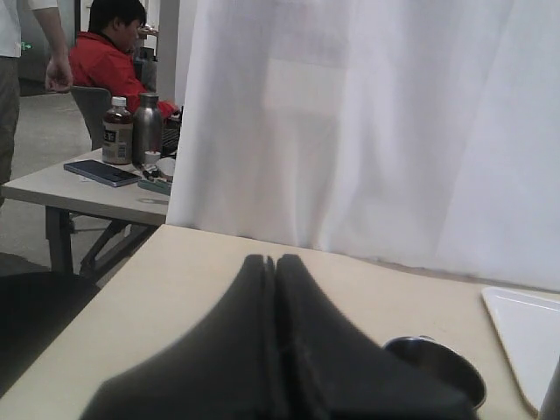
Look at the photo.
i need the depth for point (518, 401)
(Unit: meters)
0.441 m
Which one is more in the foreground, point (411, 335) or point (377, 252)?
Point (411, 335)
What depth would a depth sensor at the camera report for point (553, 210) in meters?
0.644 m
Camera distance of point (339, 215) in meters?
0.678 m
